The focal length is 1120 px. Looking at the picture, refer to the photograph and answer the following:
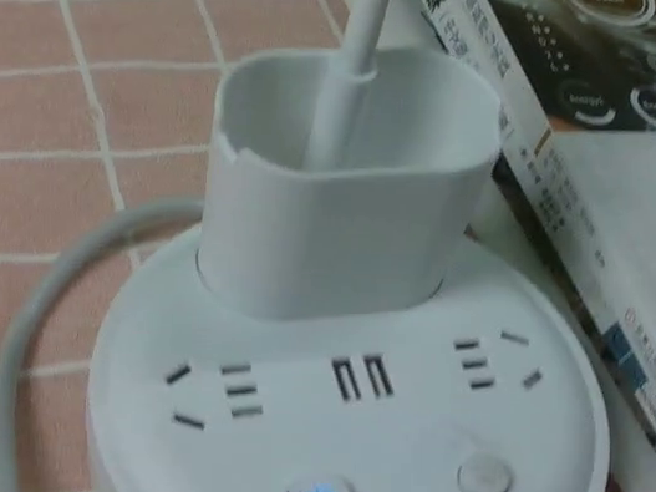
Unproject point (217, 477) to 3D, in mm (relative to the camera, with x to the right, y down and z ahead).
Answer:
(-26, 54, 262)

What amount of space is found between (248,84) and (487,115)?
0.196ft

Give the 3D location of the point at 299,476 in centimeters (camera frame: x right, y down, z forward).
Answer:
(-0.7, 5.5, 26.5)

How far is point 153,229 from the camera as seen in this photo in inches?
13.81

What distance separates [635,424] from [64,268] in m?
0.172

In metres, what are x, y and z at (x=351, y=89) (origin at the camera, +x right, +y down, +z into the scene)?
(0.006, -0.037, 0.270)

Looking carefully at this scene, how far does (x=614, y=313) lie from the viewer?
327 millimetres

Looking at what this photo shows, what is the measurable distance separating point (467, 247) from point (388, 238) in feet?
0.187

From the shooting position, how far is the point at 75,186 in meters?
0.357

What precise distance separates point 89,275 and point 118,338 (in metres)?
0.052

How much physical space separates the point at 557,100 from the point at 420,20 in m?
0.090

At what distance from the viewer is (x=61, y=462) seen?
294 mm

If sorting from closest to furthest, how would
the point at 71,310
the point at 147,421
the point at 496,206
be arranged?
the point at 147,421 < the point at 71,310 < the point at 496,206

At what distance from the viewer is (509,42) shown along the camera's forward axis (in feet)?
1.229

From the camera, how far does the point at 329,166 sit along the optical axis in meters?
0.278

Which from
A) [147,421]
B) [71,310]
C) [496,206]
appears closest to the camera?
[147,421]

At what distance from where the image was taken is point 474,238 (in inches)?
14.08

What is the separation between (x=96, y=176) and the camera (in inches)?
14.21

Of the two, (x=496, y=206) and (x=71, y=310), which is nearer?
(x=71, y=310)

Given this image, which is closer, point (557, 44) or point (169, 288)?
point (169, 288)

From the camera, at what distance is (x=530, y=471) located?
27.7 centimetres
